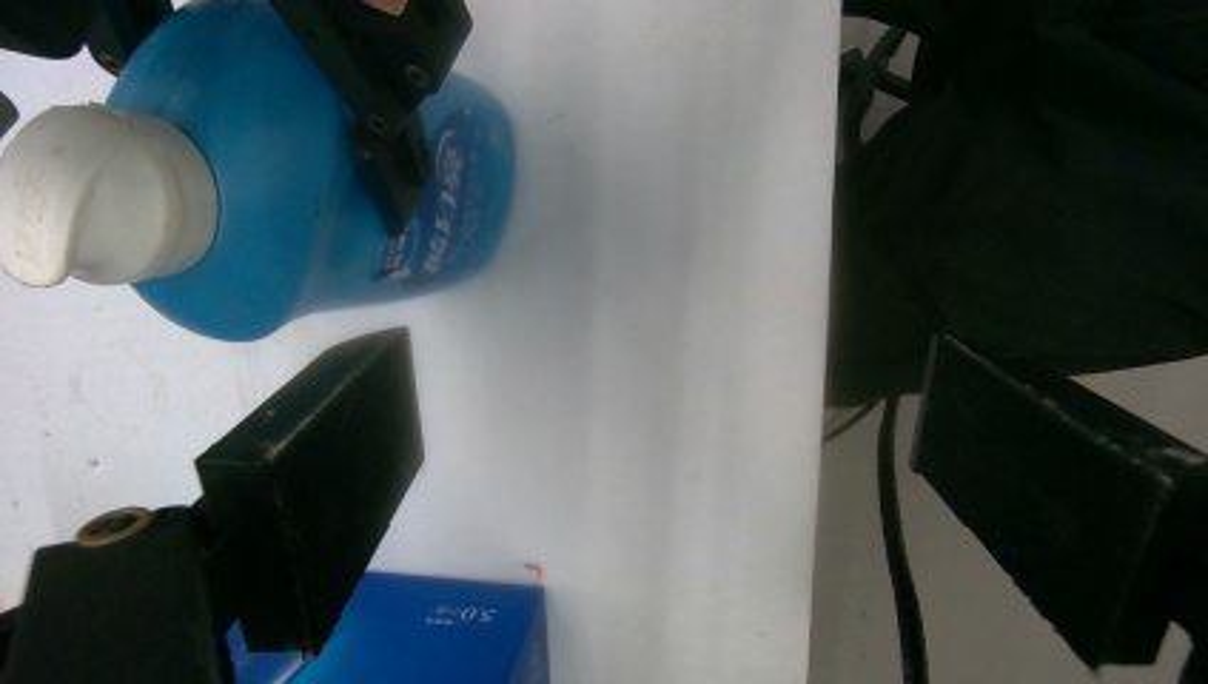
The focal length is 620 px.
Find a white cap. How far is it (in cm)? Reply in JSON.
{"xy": [98, 195], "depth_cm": 10.6}
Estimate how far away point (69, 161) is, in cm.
10.5
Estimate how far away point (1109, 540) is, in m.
0.064
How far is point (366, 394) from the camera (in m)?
0.081
